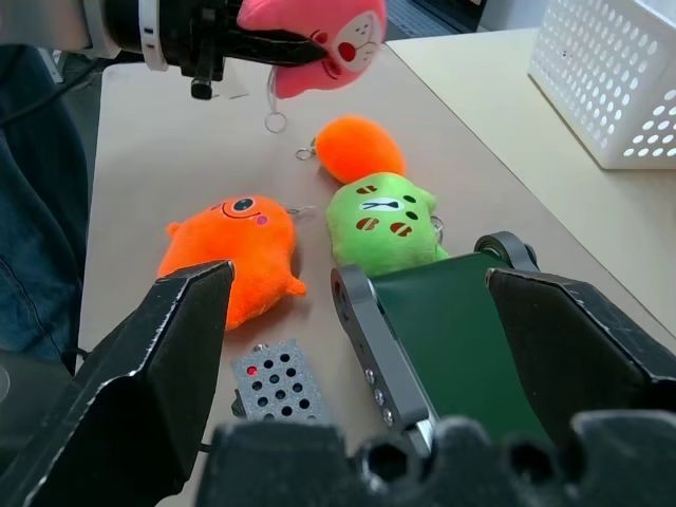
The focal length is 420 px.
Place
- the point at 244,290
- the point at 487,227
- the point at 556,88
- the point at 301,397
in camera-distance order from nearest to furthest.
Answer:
1. the point at 301,397
2. the point at 244,290
3. the point at 487,227
4. the point at 556,88

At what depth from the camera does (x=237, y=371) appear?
0.222 meters

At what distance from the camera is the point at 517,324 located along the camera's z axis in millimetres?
90

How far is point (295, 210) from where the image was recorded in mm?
352

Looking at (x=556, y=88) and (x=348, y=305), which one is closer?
(x=348, y=305)

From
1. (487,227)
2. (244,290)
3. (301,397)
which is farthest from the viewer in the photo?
(487,227)

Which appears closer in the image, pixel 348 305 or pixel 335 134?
pixel 348 305

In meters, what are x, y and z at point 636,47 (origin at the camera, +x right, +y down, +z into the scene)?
(0.267, -0.178, 0.365)

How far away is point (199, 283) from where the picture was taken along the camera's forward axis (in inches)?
3.03

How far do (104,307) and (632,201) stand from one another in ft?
1.488

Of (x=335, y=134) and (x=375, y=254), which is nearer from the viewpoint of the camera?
(x=375, y=254)

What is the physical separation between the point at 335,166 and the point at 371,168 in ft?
0.107

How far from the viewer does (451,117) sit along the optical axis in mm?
483

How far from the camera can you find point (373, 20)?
265 mm

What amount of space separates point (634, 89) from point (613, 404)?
0.417 metres

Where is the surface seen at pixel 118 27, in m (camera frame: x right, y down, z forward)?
(-0.136, -0.141, 0.263)

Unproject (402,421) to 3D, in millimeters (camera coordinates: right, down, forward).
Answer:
(29, 71, 171)

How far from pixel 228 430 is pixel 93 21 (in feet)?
0.958

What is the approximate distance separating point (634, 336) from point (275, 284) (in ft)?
0.708

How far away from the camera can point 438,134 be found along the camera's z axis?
456 millimetres

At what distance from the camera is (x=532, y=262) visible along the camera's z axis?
24.3cm

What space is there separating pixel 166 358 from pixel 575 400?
0.067m

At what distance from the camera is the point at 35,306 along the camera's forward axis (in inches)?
27.46
